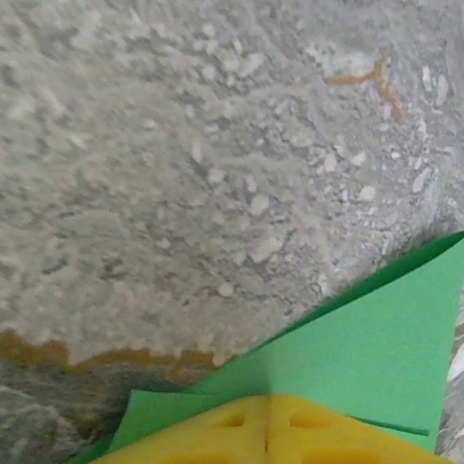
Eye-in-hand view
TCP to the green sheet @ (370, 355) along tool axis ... 17 mm
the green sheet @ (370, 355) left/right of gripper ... Right
